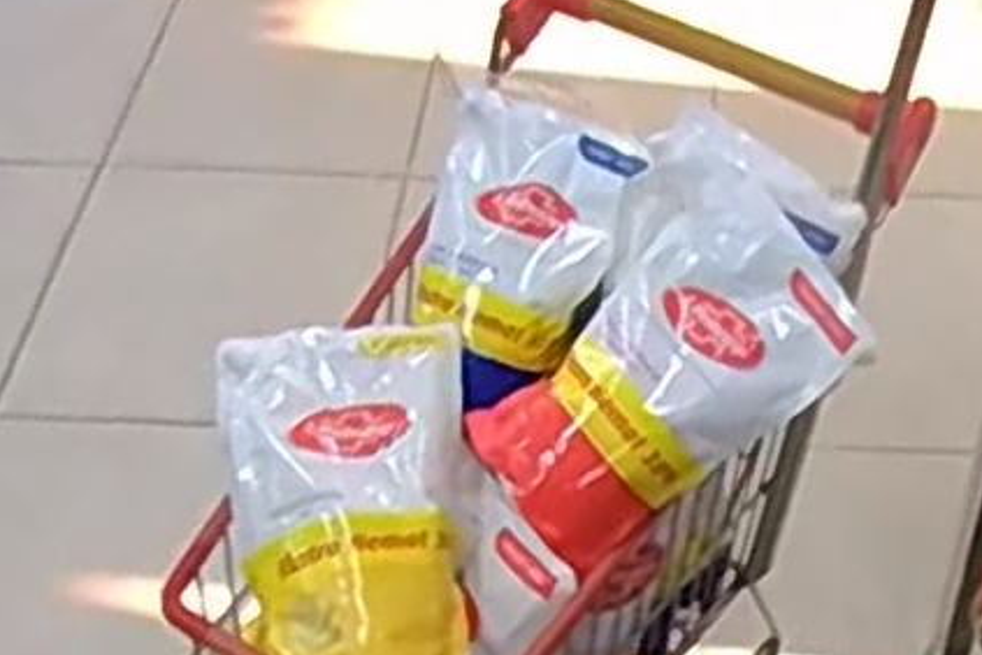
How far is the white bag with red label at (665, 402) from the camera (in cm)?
97.1
